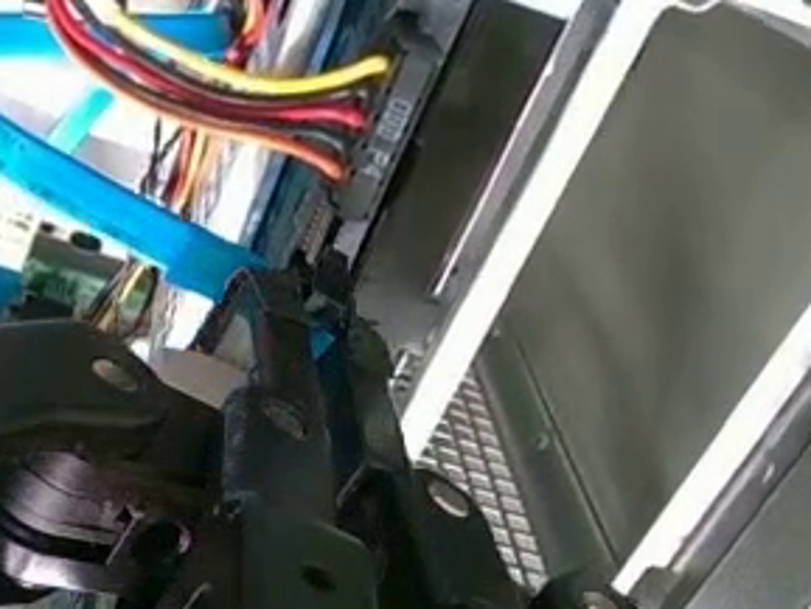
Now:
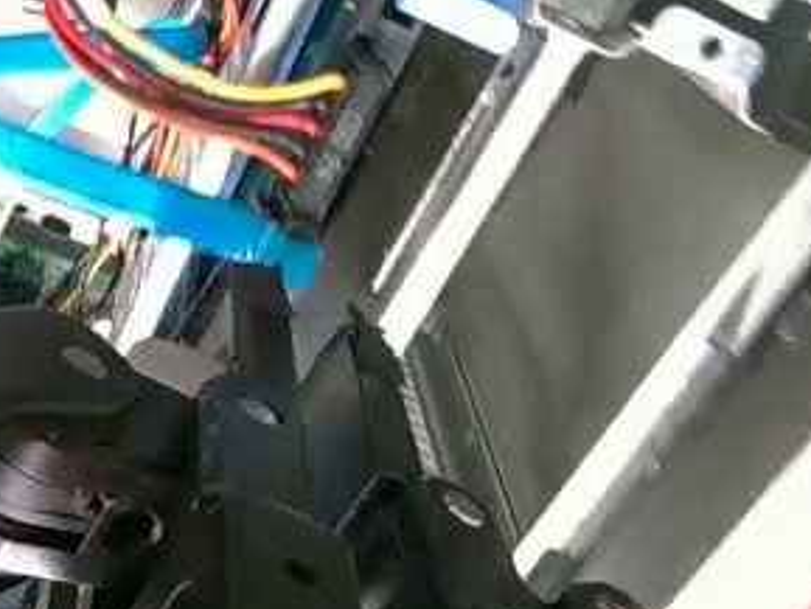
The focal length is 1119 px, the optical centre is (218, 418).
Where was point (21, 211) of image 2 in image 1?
[47, 230]
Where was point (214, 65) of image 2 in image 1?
[240, 60]
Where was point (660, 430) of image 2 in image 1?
[774, 429]
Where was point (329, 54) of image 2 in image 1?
[368, 36]
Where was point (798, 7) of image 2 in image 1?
out of view
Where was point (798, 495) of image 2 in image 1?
out of view
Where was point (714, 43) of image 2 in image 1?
out of view
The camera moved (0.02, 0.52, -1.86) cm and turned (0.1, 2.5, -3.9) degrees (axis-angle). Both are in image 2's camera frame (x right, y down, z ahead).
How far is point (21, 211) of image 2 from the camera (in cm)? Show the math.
Same point in image 1: (47, 230)
Lens distortion: small
Corrected for the turn = (47, 230) rotated by (-0.1, -2.5, 3.9) degrees = (10, 218)
Disparity in x = 10 - 21 = -11 px
Pixels from centre = 10 - 218 = -208 px
Depth = (focal length · move right - pixels from centre · move ahead) / disparity = (1119 · 0.02 - (-208) · (-1.86)) / (-11) = (22.38 - 386.88) / (-11) = -364.5 / (-11) = 33.1 cm
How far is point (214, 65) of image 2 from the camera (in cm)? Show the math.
Same point in image 1: (240, 60)
Lens distortion: small
Corrected for the turn = (240, 60) rotated by (-0.1, -2.5, 3.9) degrees = (215, 63)
Disparity in y = 63 - 65 = -2 px, too small to triangulate
Depth ≈ 22.5 cm
